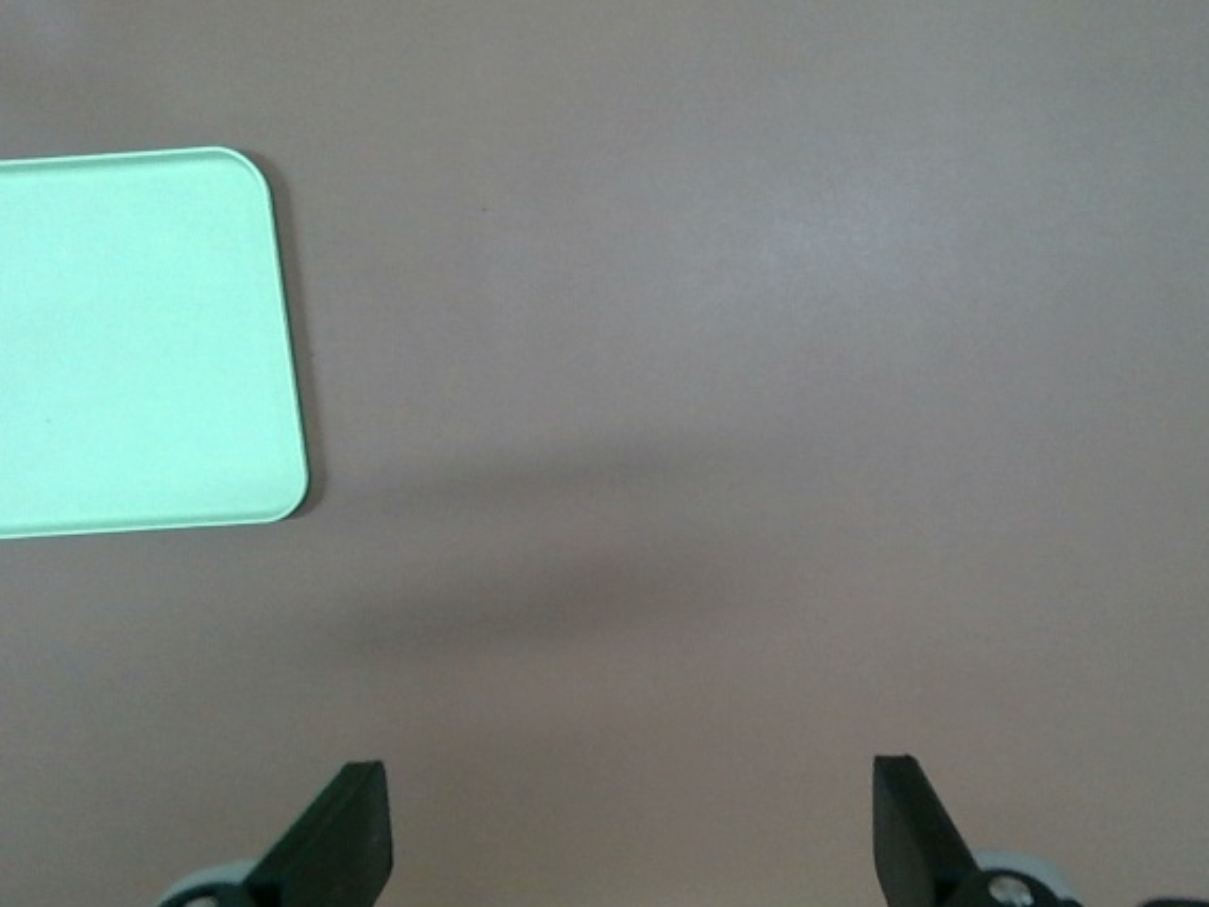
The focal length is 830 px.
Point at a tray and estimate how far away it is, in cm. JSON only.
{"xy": [150, 392], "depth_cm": 59.6}
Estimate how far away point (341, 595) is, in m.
0.620
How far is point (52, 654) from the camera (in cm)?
63.1
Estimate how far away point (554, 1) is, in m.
0.554
